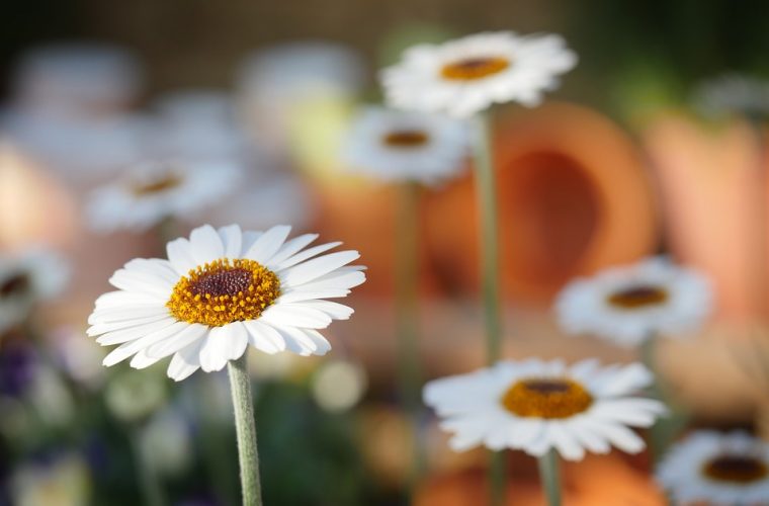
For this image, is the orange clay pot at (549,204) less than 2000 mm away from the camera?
Yes
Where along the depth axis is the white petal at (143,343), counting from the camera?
289 mm
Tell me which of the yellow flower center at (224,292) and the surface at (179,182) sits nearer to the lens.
The yellow flower center at (224,292)
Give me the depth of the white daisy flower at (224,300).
300 mm
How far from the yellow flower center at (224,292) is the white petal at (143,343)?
20 mm
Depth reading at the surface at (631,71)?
908 mm
